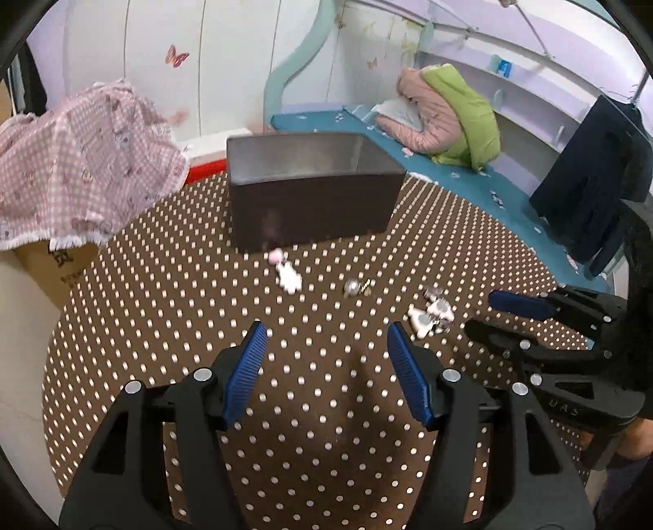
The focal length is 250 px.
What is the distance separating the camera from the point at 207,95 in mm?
992

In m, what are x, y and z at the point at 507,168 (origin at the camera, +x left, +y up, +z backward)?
(-1.172, 0.613, -1.226)

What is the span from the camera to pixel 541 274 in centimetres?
24.0

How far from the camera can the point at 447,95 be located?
959 mm

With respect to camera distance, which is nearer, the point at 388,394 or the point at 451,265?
the point at 388,394

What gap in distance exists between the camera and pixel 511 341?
0.377 feet

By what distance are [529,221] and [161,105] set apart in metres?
1.949

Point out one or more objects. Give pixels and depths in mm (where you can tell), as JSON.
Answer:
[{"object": "pink trinket", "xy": [288, 274], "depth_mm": 182}, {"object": "dark box", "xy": [310, 196], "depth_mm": 179}, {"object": "pink checked cloth", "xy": [78, 163]}, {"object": "round table", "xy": [172, 310], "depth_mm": 155}]

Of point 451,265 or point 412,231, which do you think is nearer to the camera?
point 451,265

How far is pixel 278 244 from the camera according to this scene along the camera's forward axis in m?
0.205

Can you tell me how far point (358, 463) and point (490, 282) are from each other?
0.681ft

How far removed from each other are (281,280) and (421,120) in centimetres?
130.3

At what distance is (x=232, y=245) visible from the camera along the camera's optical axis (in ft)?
0.673

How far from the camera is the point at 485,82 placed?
1.041m

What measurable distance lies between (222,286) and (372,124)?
150.7cm

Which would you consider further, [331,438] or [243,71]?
[243,71]

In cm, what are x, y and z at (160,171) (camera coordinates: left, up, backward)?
(70.3, 38.6, -83.8)

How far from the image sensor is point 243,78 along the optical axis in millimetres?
1025
